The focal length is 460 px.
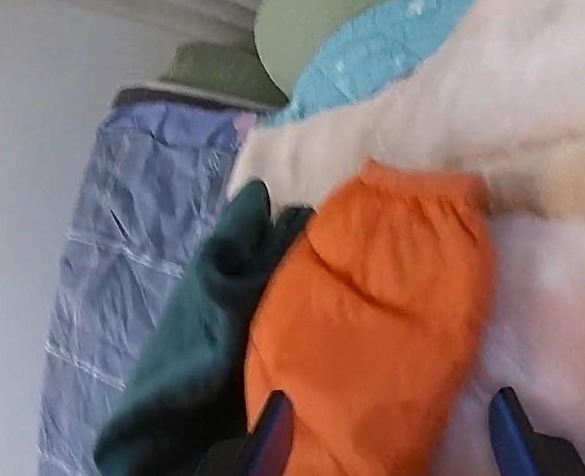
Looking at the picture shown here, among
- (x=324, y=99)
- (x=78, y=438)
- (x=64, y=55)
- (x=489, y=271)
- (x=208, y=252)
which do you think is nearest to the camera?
(x=489, y=271)

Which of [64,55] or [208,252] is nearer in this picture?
[208,252]

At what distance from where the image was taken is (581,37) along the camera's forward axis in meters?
0.119

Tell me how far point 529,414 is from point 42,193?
1.359 meters

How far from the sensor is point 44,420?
1027 mm

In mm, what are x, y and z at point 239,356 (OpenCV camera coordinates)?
(-29, 60, 232)

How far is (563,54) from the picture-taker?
12.6 cm

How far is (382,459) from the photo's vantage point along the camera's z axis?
10.7 centimetres

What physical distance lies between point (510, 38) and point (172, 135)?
3.084ft

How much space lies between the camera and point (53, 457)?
39.65 inches

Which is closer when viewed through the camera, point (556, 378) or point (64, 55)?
point (556, 378)

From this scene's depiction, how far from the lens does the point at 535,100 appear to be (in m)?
0.135

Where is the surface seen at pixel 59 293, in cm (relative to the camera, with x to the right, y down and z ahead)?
(-60.0, 12.0, 105.5)

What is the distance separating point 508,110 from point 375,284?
3.28 inches

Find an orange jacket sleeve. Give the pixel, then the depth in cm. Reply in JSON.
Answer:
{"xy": [371, 321], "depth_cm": 12.6}

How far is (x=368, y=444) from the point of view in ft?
0.362

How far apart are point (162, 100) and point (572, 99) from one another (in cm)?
105.5

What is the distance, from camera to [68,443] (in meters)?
0.999
